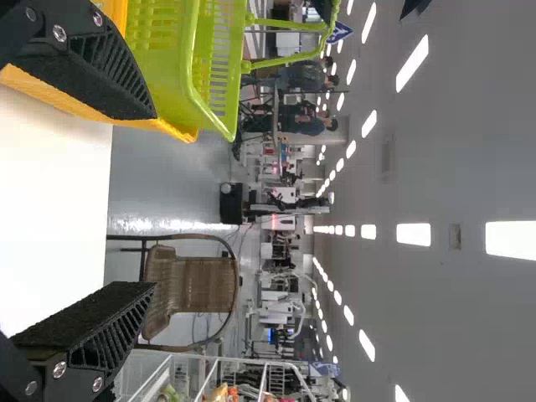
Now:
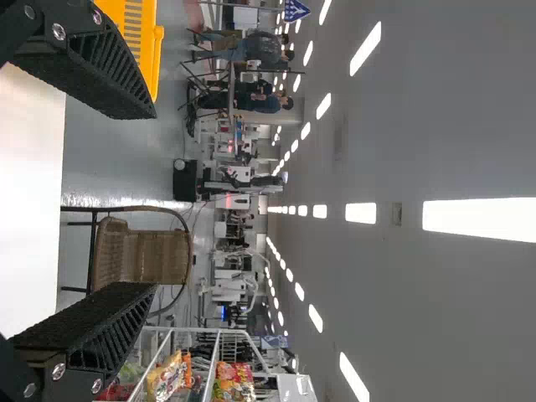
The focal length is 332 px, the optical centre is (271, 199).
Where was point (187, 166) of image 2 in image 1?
[233, 189]
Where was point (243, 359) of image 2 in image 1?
[291, 388]
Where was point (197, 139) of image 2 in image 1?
[242, 162]
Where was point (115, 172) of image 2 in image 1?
[165, 198]
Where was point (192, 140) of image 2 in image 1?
[238, 163]
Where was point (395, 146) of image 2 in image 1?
[450, 163]
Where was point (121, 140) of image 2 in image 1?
[170, 167]
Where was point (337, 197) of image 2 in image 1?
[387, 217]
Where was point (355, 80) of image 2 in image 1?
[402, 96]
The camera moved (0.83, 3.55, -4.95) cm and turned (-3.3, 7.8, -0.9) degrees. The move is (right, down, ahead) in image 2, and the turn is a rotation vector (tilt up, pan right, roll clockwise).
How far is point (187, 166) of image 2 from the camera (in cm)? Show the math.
In image 1: (233, 189)
Lens distortion: small
Corrected for the turn = (233, 189) rotated by (3.3, -7.8, 0.9) degrees = (186, 168)
Disparity in y = 168 - 166 = 2 px, too small to triangulate
Estimated depth: about 454.3 cm
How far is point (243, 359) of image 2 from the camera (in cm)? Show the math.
In image 1: (291, 388)
Lens distortion: small
Corrected for the turn = (291, 388) rotated by (3.3, -7.8, 0.9) degrees = (243, 364)
Disparity in y = 364 - 359 = 5 px, too small to triangulate
Estimated depth: about 415.7 cm
